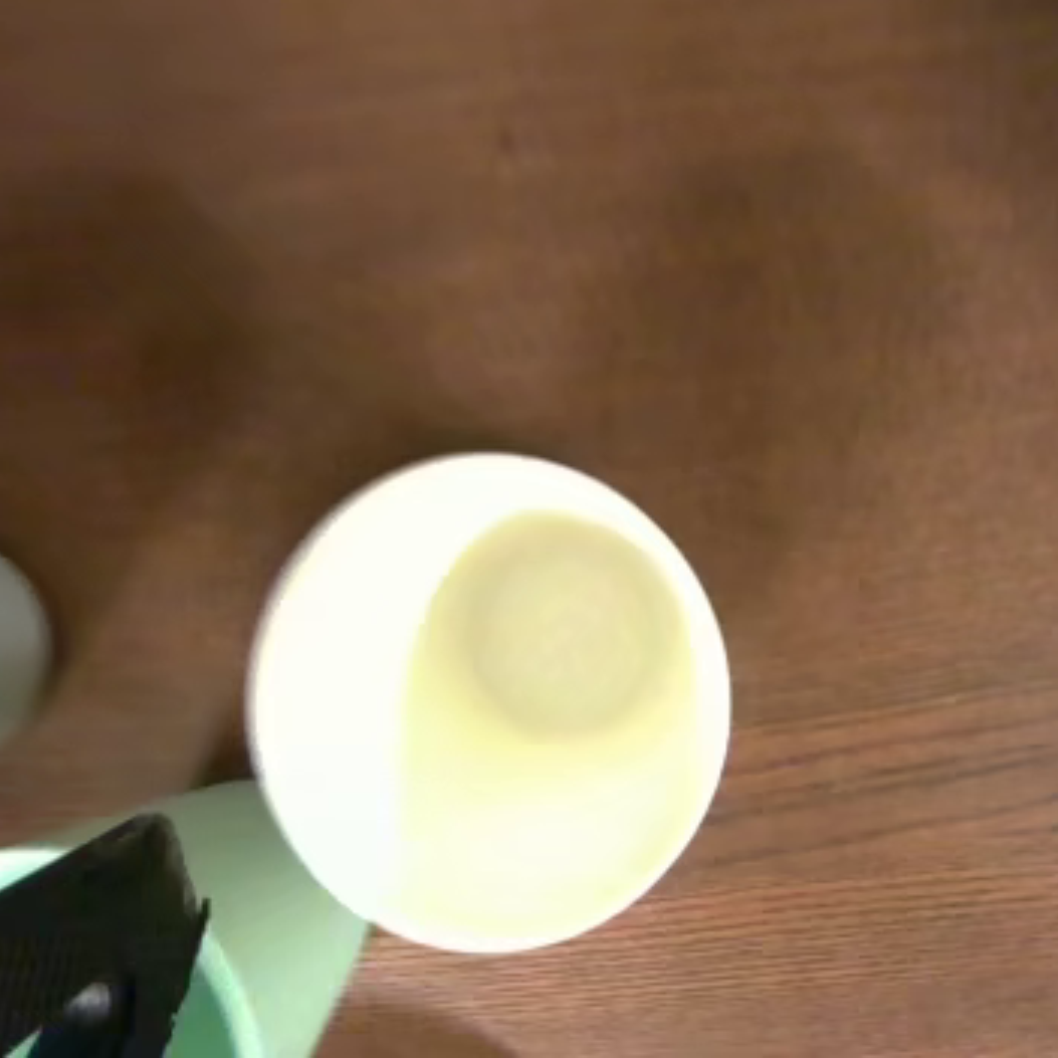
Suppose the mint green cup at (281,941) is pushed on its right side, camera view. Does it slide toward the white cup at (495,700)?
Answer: no
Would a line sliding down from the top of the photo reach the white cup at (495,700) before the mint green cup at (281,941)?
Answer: yes
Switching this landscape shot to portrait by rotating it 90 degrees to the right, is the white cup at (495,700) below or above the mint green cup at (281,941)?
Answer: below
